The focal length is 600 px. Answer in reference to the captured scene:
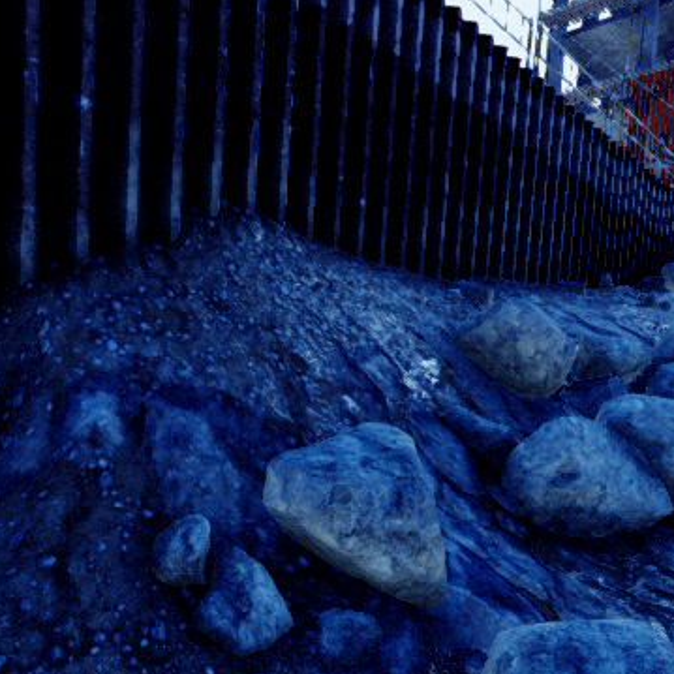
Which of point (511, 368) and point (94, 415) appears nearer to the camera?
point (94, 415)

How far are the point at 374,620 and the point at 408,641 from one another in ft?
0.65

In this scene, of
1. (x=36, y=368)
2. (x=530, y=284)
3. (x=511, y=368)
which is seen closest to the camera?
(x=36, y=368)

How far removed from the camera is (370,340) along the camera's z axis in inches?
243

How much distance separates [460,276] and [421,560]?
26.0 feet

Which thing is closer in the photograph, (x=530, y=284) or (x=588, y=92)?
(x=530, y=284)

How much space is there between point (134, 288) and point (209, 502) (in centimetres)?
234

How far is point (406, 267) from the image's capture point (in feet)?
31.0

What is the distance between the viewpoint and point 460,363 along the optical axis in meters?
6.84

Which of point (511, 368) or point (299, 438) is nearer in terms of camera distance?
point (299, 438)

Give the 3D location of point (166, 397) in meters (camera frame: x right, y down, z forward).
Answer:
(-1.29, 0.46, 4.37)

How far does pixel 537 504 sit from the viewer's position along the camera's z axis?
16.5 ft

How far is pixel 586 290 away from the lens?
13.8 m

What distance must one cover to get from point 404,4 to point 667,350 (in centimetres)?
597

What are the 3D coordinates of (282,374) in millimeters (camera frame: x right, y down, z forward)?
(-481, 336, 5131)

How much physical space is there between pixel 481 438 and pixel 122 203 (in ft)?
12.9

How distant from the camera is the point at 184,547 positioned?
307 cm

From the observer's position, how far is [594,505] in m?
5.05

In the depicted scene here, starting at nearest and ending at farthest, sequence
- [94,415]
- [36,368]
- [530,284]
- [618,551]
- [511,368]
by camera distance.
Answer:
1. [94,415]
2. [36,368]
3. [618,551]
4. [511,368]
5. [530,284]

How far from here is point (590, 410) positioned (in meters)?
7.55

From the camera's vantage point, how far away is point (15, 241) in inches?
189

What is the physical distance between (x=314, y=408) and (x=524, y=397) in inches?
108

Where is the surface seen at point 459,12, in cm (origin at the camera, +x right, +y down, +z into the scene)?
(168, -472, 1011)
